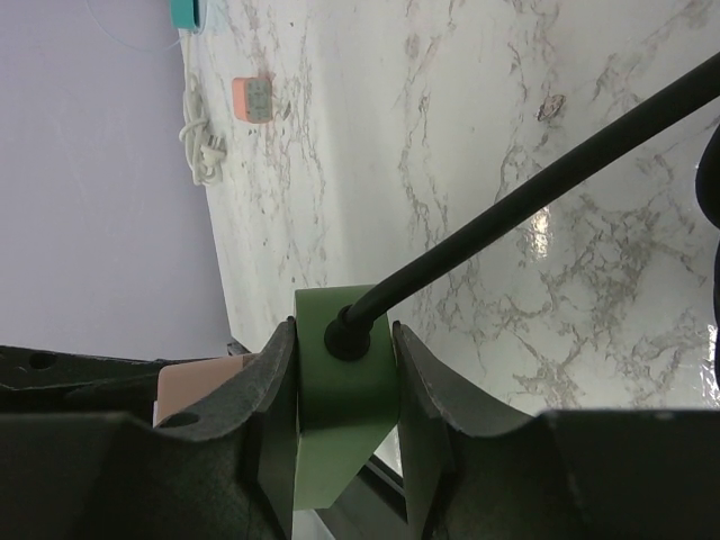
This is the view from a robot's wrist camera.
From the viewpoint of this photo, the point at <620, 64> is 14.1 cm away.
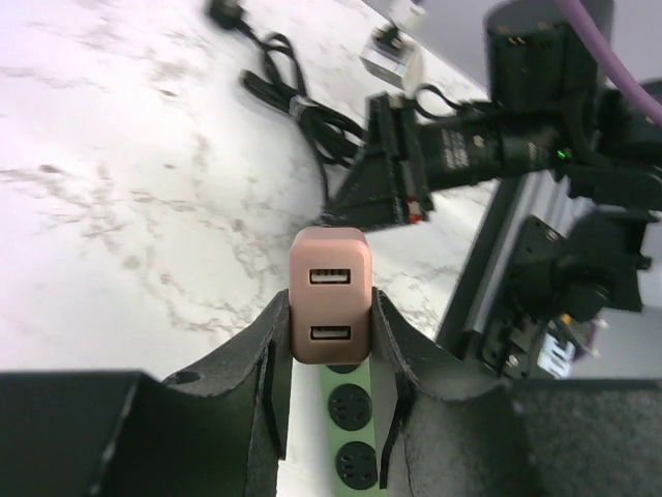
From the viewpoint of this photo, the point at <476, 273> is 46.4 cm away.
